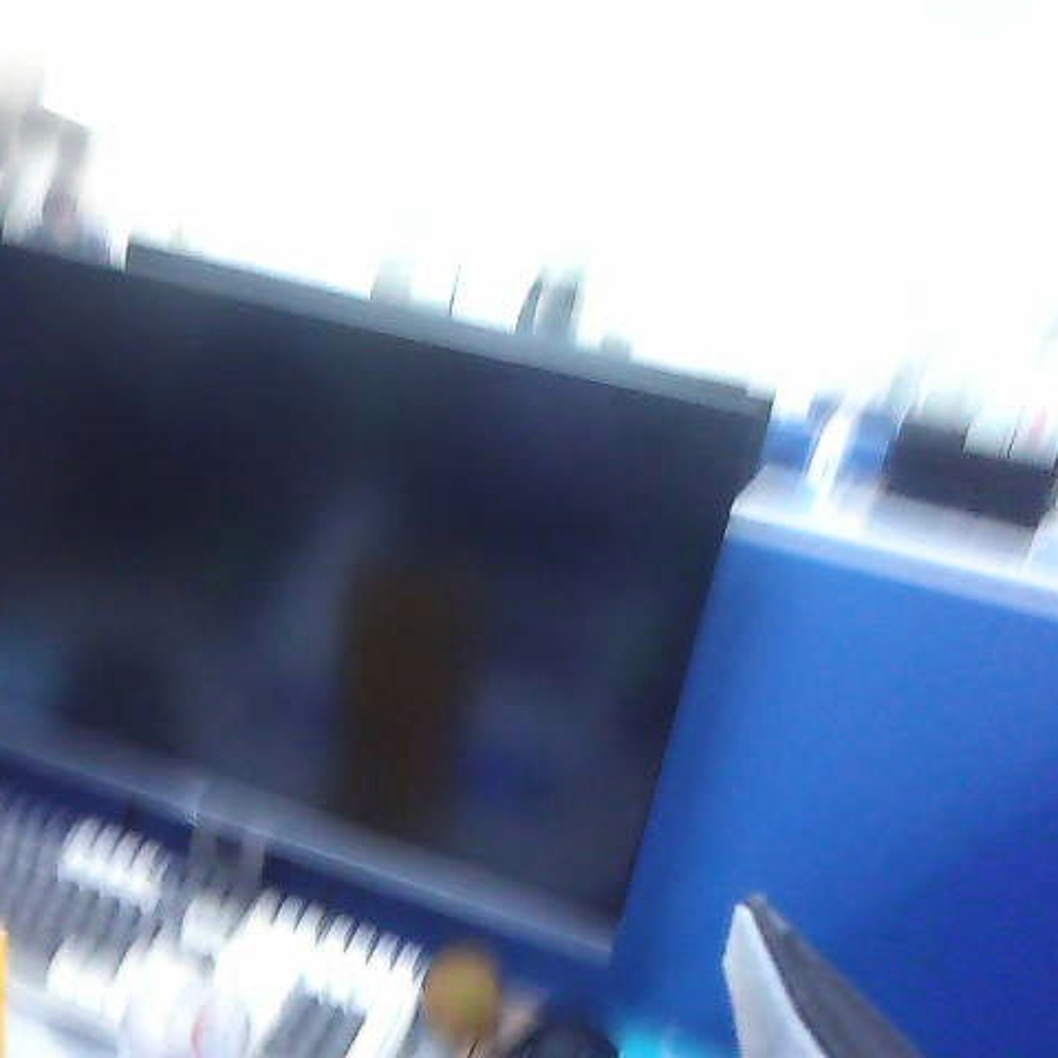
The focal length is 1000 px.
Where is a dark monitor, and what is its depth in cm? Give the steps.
Pixel: (347, 585)
Edge pixels: (206, 816), (322, 313)
Apparent span = √((322 - 206)² + (816 - 313)²) = 516 px
True span ≈ 36.1 cm
Depth = focal length · true span / apparent span = 1000 · 36.1 / 516 = 70.0 cm
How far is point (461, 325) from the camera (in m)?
0.59
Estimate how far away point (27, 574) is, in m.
0.71
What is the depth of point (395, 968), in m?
0.76
